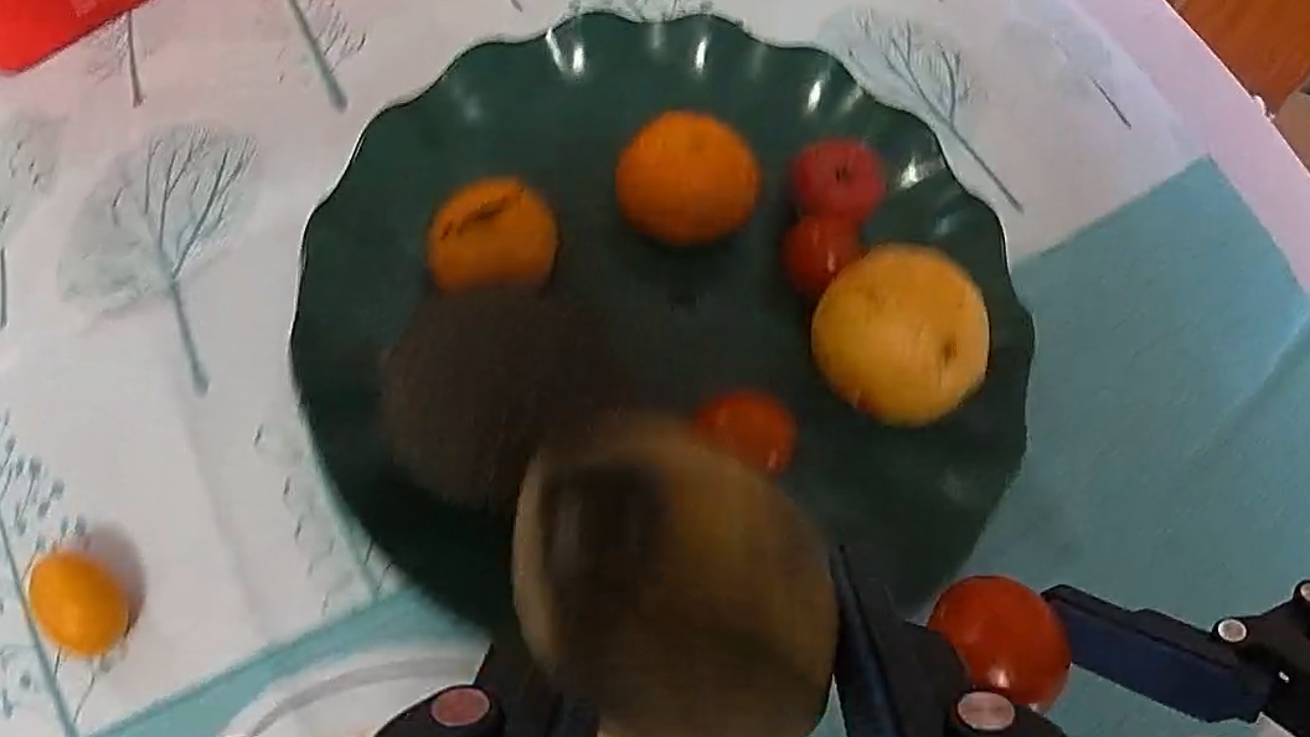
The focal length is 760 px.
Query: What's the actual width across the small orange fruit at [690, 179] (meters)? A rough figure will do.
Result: 0.04 m
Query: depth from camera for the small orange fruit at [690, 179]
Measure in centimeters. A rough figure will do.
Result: 23 cm
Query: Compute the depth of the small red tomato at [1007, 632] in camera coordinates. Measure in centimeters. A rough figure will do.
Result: 14 cm
